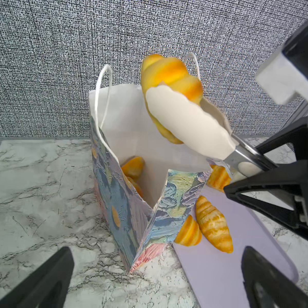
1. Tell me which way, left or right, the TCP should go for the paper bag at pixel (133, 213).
left
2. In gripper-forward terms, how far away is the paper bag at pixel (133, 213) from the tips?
about 11.1 centimeters
